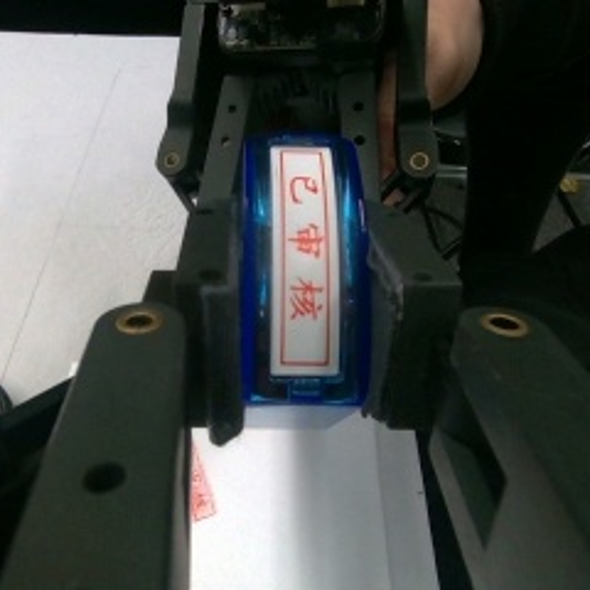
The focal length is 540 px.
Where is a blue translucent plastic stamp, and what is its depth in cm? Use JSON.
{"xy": [303, 266], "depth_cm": 11.0}
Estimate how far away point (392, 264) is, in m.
0.10
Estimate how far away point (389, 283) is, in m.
0.10
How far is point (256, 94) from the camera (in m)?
0.16
